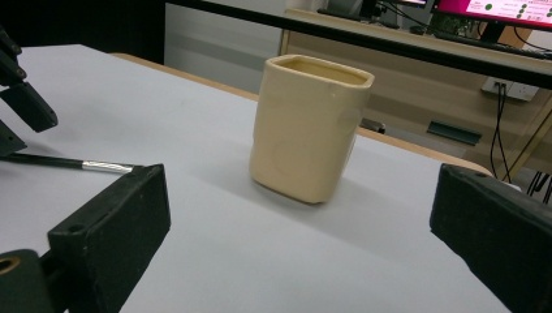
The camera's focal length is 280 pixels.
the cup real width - 3.2 inches.
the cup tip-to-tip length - 5.1 inches.
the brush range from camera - 9.2 inches.
